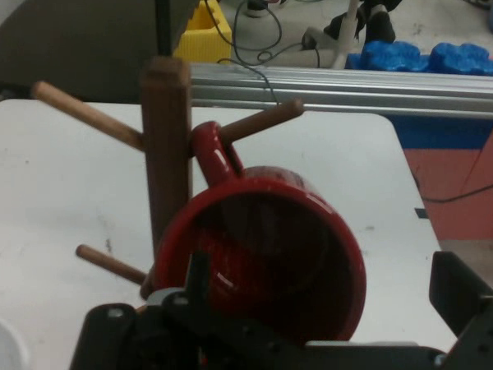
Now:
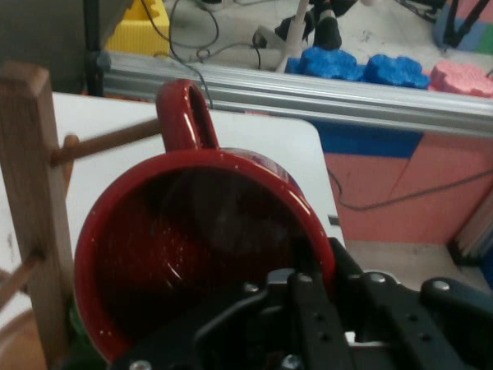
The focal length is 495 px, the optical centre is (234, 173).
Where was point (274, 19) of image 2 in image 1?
[321, 19]
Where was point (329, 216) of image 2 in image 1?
[417, 209]
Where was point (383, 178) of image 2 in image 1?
[454, 171]
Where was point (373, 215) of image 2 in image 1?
[445, 209]
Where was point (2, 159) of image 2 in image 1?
[149, 152]
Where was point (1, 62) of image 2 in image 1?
[79, 78]
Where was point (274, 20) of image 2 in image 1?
[322, 21]
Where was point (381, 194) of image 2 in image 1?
[453, 187]
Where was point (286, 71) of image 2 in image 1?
[346, 67]
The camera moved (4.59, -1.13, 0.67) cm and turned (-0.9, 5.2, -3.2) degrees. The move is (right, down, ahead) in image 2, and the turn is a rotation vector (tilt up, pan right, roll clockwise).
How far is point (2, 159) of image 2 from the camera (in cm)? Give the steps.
In image 1: (149, 152)
Lens distortion: small
Corrected for the turn = (149, 152) rotated by (0.9, -5.2, 3.2) degrees = (103, 138)
Disparity in x = 103 - 2 = 101 px
Pixels from centre = 103 - 234 = -131 px
Depth = (focal length · move right - pixels from centre · move ahead) / disparity = (495 · 4.59 - (-131) · 0.67) / 101 = (2272.05 - (-87.77)) / 101 = 2359.82 / 101 = 23.4 cm
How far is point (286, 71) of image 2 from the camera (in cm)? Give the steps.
In image 1: (346, 67)
Lens distortion: small
Corrected for the turn = (346, 67) rotated by (0.9, -5.2, 3.2) degrees = (306, 66)
Disparity in x = 306 - 286 = 20 px
Pixels from centre = 306 - 234 = 72 px
Depth = (focal length · move right - pixels from centre · move ahead) / disparity = (495 · 4.59 - 72 · 0.67) / 20 = (2272.05 - 48.24) / 20 = 2223.81 / 20 = 111.2 cm
